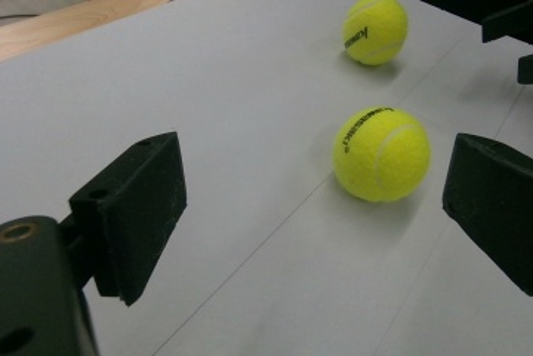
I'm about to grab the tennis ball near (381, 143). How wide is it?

Roughly 6.2cm

